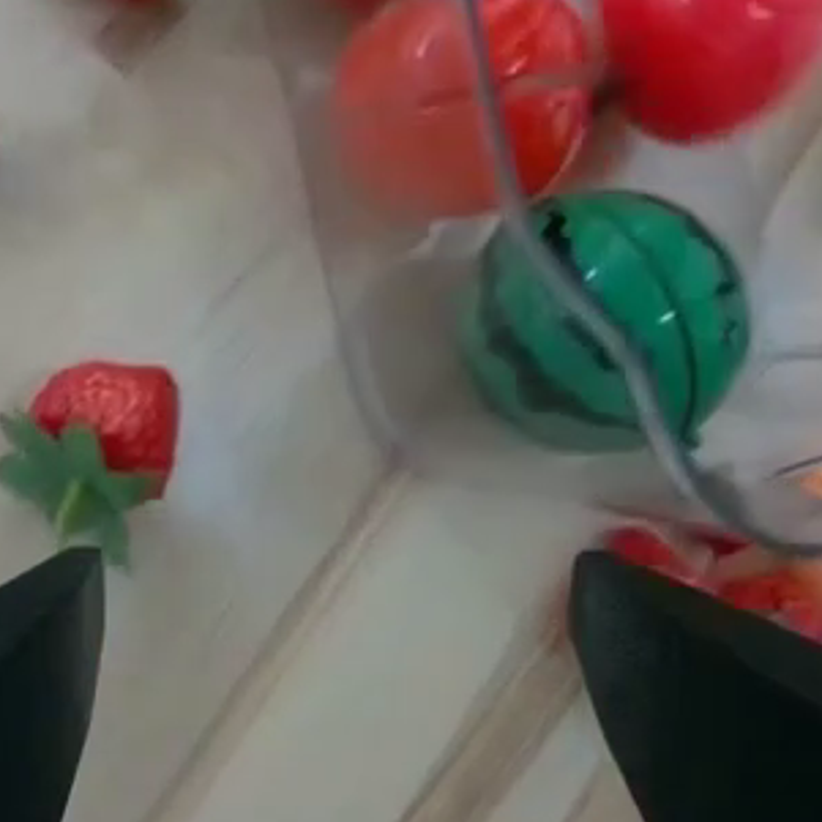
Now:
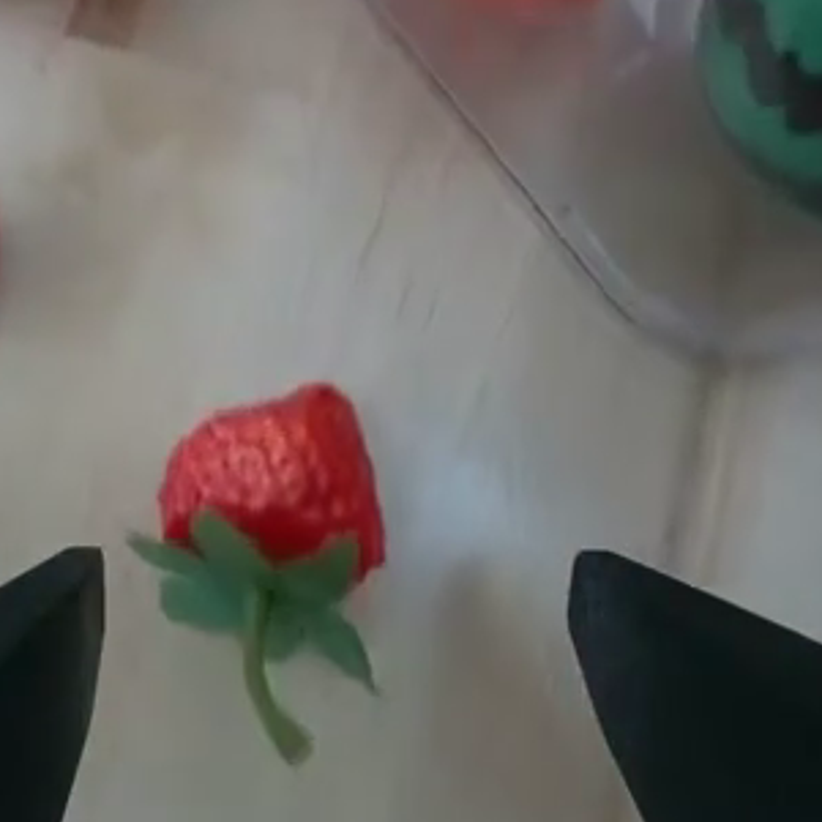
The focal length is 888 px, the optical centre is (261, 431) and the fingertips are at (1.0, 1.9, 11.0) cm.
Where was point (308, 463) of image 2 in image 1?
[147, 418]
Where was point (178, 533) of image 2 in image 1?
[52, 425]
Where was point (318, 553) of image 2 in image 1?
[132, 474]
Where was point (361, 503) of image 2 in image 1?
[166, 456]
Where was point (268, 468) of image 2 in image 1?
[123, 410]
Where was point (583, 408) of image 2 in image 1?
[310, 455]
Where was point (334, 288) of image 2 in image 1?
[194, 310]
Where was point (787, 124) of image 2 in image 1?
[486, 343]
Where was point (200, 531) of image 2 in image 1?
[68, 429]
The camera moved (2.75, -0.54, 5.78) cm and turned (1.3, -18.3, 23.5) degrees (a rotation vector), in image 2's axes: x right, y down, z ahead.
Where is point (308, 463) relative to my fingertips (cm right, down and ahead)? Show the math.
In image 1: (147, 418)
Lens distortion: small
Without the rotation = (147, 418) rotated by (-1.3, 18.3, -23.5) degrees = (434, 426)
Shift in x = 434 - 308 = 126 px
Pixels from centre = 434 - 261 = 173 px
Depth = (focal length × move right - pixels from centre × move ahead) / shift = (888 × 2.75 - 173 × 5.78) / 126 = (2442 - 999.94) / 126 = 1442.06 / 126 = 11.4 cm
Right of the camera = (x - centre x) × depth / focal length = (308 - 261) × 11.4 / 888 = 0.6 cm
Down from the camera = (y - centre y) × depth / focal length = (463 - 431) × 11.4 / 888 = 0.4 cm
Offset = (right, down, depth) - fingertips = (0.6, 0.4, 11.4) - (1.0, 1.9, 11.0) = (-0.4, -1.5, 0.4) cm
Between the fingers? maybe
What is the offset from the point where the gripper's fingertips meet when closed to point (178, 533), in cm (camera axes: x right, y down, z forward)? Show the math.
In image 1: (52, 425)
Lens distortion: small
Without the rotation = (52, 425) rotated by (-1.3, 18.3, -23.5) degrees = (350, 470)
Shift in x = 350 - 178 = 172 px
Pixels from centre = 350 - 261 = 89 px
Depth = (focal length × move right - pixels from centre × move ahead) / shift = (888 × 2.75 - 89 × 5.78) / 172 = (2442 - 514.42) / 172 = 1927.58 / 172 = 11.2 cm
Right of the camera = (x - centre x) × depth / focal length = (178 - 261) × 11.2 / 888 = -1.0 cm
Down from the camera = (y - centre y) × depth / focal length = (533 - 431) × 11.2 / 888 = 1.3 cm
Offset = (right, down, depth) - fingertips = (-1.0, 1.3, 11.2) - (1.0, 1.9, 11.0) = (-2.0, -0.6, 0.2) cm
Between the fingers? maybe
